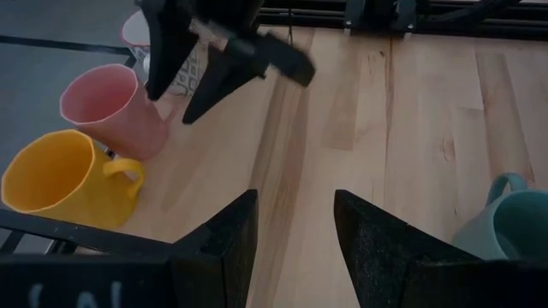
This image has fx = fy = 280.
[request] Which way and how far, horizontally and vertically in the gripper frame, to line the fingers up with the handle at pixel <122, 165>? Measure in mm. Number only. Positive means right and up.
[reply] (-163, -46)
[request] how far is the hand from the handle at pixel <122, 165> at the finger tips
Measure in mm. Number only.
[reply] 232
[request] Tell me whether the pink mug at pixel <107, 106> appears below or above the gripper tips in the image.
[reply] above
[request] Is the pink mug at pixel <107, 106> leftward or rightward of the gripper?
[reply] left
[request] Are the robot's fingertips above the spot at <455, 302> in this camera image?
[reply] yes
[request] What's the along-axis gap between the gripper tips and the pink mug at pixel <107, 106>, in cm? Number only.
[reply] 25.1
